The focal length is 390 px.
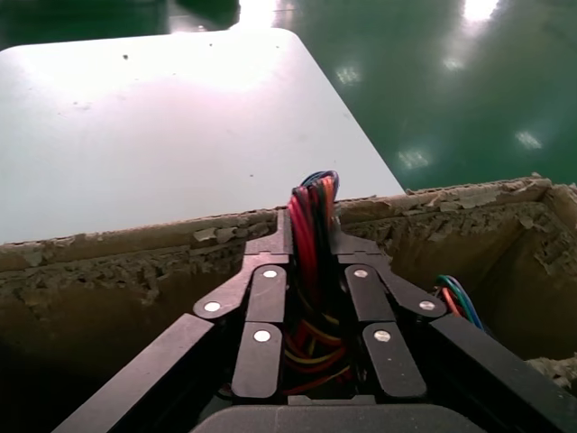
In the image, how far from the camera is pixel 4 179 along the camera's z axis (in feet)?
1.70

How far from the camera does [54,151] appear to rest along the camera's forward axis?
22.08 inches

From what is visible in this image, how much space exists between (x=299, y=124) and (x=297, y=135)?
0.03 meters

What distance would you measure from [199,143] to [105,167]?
0.458ft

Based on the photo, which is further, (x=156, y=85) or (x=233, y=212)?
(x=156, y=85)

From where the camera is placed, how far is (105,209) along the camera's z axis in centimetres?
50.6

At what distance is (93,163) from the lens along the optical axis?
55.4cm

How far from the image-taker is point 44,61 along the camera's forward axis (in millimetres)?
693

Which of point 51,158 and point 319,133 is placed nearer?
point 51,158

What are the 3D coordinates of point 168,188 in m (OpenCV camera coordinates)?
(-0.166, -0.038, 0.539)

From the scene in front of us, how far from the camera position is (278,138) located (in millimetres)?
629

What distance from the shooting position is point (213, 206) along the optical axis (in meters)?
0.53

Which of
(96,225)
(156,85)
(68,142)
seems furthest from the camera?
(156,85)

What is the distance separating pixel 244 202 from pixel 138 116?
248mm

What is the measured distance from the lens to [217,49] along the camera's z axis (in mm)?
781

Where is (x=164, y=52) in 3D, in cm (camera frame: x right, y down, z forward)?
(-24.0, -31.6, 75.3)

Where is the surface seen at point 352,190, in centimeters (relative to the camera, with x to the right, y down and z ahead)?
(9.3, -3.7, 57.1)

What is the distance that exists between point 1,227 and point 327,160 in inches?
17.60

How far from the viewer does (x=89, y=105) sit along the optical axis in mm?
632

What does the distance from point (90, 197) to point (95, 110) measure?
189mm

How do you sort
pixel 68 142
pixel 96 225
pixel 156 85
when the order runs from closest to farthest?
pixel 96 225 < pixel 68 142 < pixel 156 85

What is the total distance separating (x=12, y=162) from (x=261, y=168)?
1.152ft

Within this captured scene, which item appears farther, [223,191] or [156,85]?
[156,85]
